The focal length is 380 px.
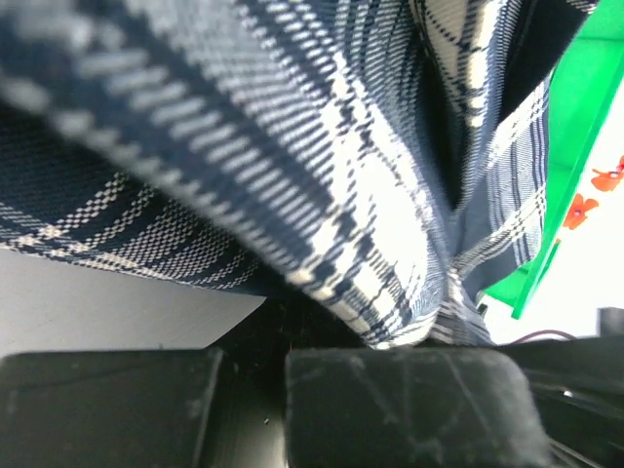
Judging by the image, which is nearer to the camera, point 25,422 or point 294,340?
point 25,422

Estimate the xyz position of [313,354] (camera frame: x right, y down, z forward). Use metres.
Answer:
(0.000, 0.011, 0.034)

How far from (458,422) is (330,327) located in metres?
0.059

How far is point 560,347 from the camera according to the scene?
11.9 centimetres

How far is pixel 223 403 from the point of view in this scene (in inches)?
1.60

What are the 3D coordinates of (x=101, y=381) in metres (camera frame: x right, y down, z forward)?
(-0.018, 0.012, 0.030)

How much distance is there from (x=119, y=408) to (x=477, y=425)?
28mm

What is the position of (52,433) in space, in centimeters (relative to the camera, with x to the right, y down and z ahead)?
(-2.0, 1.5, 2.8)

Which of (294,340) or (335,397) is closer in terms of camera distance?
(335,397)

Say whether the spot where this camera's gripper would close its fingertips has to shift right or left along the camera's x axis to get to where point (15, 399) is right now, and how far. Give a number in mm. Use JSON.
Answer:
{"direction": "left", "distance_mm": 18}

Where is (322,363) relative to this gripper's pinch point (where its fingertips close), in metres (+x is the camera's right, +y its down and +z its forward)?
(0.006, -0.005, -0.117)

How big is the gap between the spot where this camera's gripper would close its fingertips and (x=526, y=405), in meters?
0.122

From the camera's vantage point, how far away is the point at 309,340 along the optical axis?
0.266ft

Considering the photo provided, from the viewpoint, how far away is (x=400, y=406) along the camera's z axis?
0.096ft

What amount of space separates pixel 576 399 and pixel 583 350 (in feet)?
0.049

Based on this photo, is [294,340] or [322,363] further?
[294,340]

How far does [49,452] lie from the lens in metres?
0.027

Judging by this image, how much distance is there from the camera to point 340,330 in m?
0.084

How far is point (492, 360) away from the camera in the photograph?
32mm

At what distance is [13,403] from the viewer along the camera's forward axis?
0.096 ft

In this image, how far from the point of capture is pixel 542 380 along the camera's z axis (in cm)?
11.8
